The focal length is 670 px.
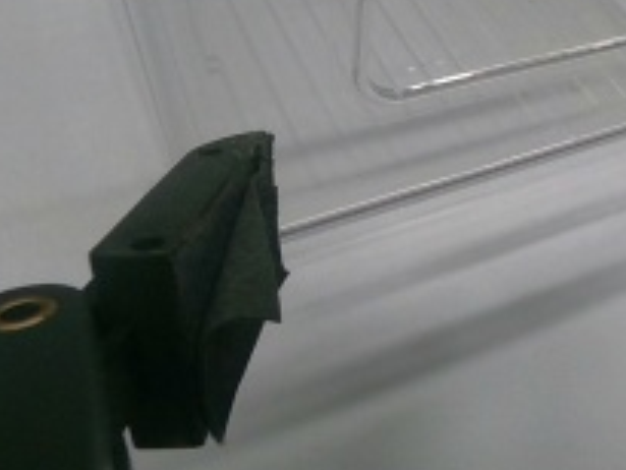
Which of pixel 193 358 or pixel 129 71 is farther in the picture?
pixel 129 71

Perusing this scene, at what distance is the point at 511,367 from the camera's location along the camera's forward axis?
138mm

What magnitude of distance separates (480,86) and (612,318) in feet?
0.253

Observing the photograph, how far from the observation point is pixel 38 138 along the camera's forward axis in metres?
0.175

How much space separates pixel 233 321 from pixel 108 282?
0.067ft

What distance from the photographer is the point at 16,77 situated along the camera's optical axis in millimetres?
187

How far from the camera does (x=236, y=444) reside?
0.132m

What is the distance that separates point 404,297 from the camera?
0.488 ft

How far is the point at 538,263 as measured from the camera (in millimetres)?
153

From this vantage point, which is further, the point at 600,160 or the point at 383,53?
the point at 383,53

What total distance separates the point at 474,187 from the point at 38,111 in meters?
0.111

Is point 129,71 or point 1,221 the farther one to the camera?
point 129,71

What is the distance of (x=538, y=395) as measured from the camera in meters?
0.135

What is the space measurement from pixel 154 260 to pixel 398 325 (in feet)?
0.261

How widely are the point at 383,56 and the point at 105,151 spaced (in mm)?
79

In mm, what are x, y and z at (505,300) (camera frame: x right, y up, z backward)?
(44, -15, -147)

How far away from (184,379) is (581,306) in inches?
3.96

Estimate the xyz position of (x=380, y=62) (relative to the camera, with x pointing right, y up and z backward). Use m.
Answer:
(0.020, 0.050, -0.190)

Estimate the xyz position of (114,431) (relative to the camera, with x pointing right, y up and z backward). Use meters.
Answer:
(-0.017, -0.018, -0.065)

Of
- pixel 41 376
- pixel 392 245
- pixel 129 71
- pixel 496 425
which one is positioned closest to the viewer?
pixel 41 376

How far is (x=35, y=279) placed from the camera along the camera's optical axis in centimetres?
15.2

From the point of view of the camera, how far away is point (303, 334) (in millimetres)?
144

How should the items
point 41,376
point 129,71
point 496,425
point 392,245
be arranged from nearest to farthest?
point 41,376 → point 496,425 → point 392,245 → point 129,71
